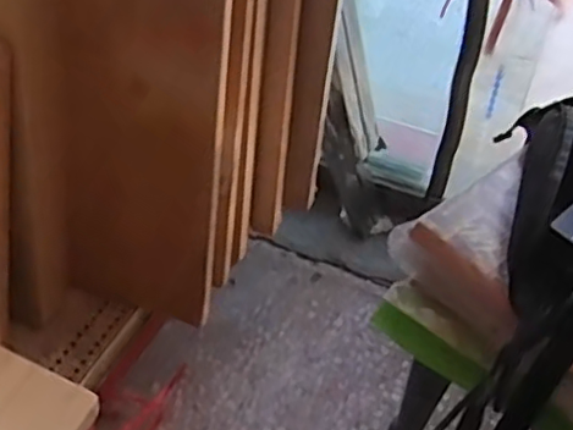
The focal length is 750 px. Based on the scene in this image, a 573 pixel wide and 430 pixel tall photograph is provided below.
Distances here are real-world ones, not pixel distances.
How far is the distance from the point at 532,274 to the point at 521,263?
0.012m

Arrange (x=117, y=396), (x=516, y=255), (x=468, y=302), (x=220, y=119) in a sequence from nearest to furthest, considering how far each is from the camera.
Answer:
(x=516, y=255)
(x=468, y=302)
(x=220, y=119)
(x=117, y=396)

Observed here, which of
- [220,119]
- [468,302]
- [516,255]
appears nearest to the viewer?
[516,255]

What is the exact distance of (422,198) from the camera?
1.159 m

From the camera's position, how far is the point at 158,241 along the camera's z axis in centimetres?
84.1

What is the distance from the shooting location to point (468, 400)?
1.905ft

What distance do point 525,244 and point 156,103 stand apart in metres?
0.382

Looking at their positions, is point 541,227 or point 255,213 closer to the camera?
point 541,227

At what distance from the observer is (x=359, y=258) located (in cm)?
115.5

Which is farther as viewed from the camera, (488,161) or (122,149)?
(488,161)

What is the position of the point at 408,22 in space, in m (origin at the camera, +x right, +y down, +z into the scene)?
(0.254, -0.400, 1.534)

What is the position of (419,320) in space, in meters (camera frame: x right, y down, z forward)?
(0.122, 0.096, 0.689)

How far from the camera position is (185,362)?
1.051 metres

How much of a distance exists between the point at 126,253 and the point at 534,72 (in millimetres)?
531

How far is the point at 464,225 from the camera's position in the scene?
26.70 inches

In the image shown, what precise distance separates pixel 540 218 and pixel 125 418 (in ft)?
2.025

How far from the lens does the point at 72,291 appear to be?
90.0 centimetres

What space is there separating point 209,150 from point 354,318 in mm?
412

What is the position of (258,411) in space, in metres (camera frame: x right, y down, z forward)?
(-0.036, 0.256, 0.998)

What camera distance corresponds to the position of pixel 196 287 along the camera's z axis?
870 millimetres

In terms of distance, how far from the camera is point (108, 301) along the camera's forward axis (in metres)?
0.899

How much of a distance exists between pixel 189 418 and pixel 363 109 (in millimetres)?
468
